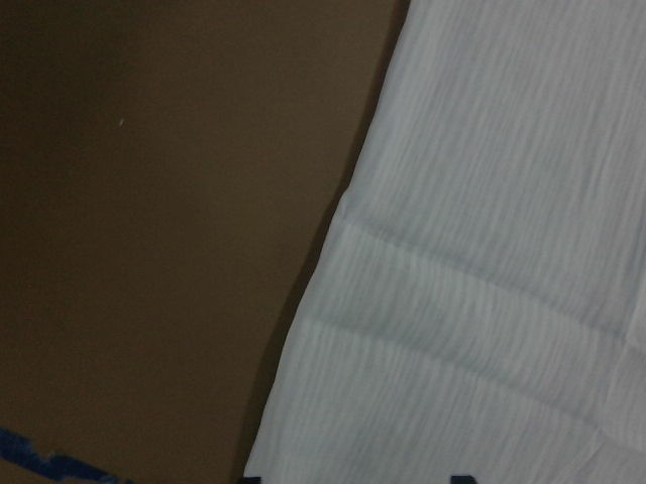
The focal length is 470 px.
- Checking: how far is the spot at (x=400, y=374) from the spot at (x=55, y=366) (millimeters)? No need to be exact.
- 134 millimeters
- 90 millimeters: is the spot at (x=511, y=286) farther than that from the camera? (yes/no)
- Yes
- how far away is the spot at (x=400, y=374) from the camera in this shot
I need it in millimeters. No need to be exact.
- 198 millimeters
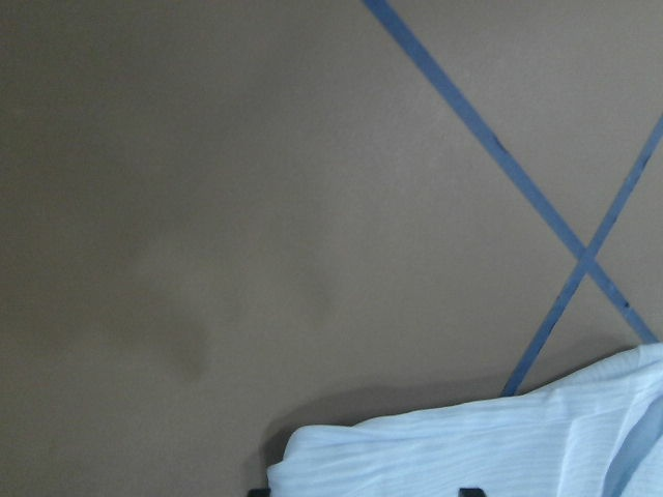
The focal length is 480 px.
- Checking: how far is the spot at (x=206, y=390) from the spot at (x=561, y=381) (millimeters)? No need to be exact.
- 206 millimeters
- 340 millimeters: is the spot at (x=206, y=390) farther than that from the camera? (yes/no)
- No
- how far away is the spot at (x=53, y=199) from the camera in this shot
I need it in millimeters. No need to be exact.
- 166 millimeters
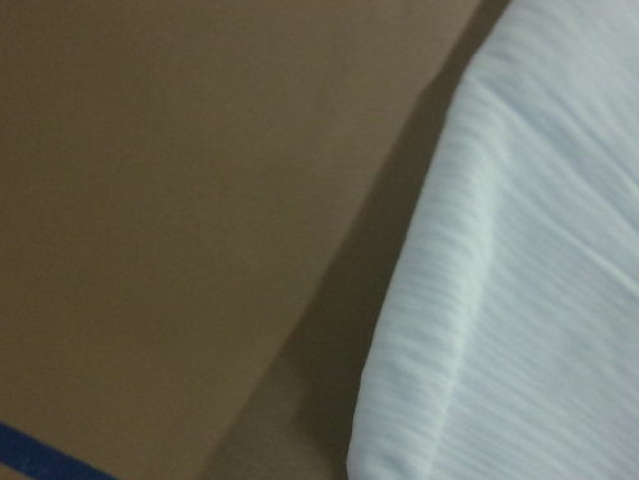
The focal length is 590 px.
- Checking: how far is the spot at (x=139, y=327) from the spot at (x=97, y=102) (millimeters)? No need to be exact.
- 63 millimeters
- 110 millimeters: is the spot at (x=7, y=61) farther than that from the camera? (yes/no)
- Yes
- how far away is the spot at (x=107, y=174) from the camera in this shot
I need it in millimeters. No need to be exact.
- 165 millimeters
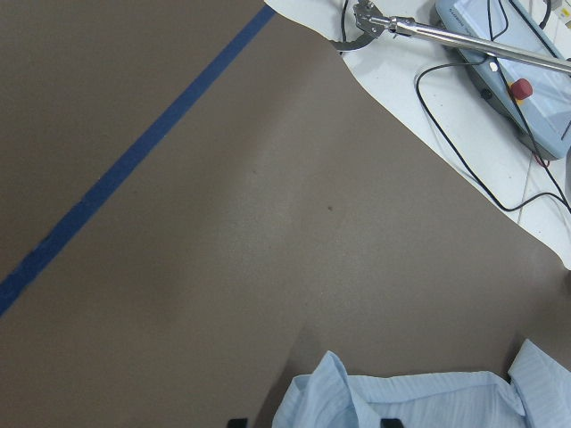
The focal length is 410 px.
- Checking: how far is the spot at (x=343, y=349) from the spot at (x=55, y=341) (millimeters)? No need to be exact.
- 160 millimeters
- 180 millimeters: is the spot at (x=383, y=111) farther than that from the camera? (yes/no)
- Yes
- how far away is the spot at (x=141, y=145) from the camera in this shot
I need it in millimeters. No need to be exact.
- 240 millimeters
